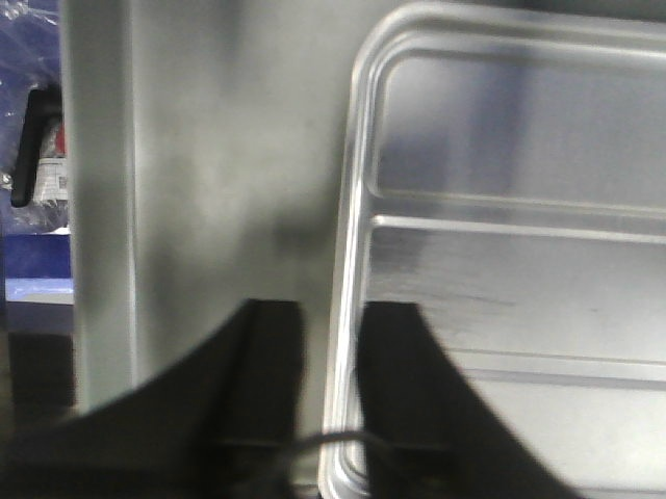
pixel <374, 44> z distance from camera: 5.5 inches
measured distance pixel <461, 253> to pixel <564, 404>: 2.3 inches
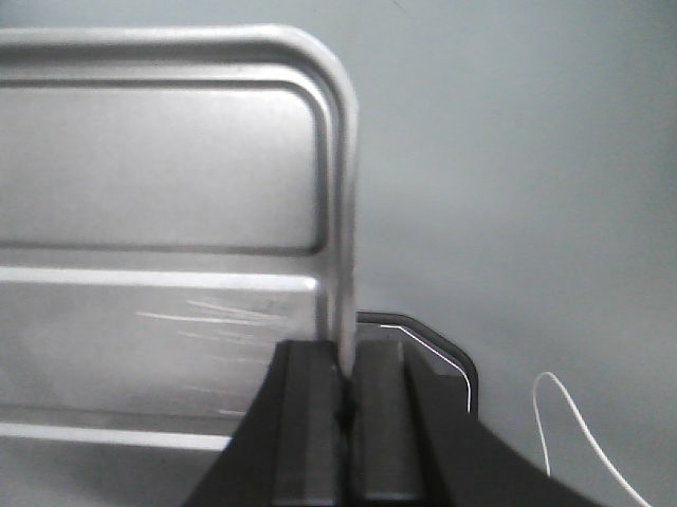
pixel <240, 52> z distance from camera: 4.3 inches
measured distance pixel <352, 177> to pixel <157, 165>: 1.8 inches
